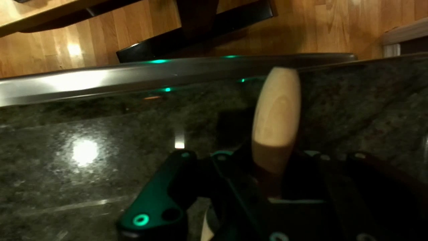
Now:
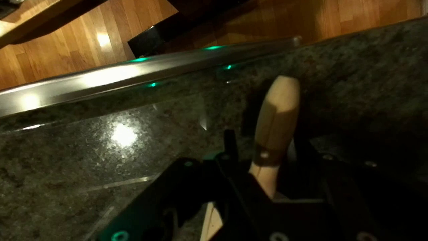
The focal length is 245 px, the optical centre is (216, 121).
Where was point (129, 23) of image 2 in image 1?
[117, 34]
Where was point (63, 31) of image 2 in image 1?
[42, 33]
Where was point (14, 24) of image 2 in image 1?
[37, 10]
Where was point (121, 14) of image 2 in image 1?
[109, 25]
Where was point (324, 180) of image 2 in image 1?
on the gripper
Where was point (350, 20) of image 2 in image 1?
hidden
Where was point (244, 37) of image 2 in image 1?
hidden
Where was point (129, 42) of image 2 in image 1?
[117, 52]
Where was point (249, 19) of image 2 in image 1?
[237, 46]
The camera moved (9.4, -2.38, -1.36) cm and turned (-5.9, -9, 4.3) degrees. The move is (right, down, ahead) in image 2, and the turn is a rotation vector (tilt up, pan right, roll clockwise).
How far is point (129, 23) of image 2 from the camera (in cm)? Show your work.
Match in image 1: (117, 34)
Lens distortion: small
Without the rotation = (117, 34) rotated by (5.9, 9, -4.3) degrees = (149, 16)
Disparity in x = 149 − 129 = 20 px
Pixels from centre = 149 − 216 = -67 px
Depth = (focal length × move right − pixels from centre × move ahead) / disparity = (245 × 9.4 − (-67) × (-1.36)) / 20 = (2303 − 91.12) / 20 = 2211.88 / 20 = 110.6 cm
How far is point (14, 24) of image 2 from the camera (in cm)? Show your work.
Match in image 1: (37, 10)
Lens distortion: small
Without the rotation = (37, 10) rotated by (5.9, 9, -4.3) degrees = (76, 3)
Disparity in x = 76 − 14 = 62 px
Pixels from centre = 76 − 216 = -140 px
Depth = (focal length × move right − pixels from centre × move ahead) / disparity = (245 × 9.4 − (-140) × (-1.36)) / 62 = (2303 − 190.4) / 62 = 2112.6 / 62 = 34.1 cm
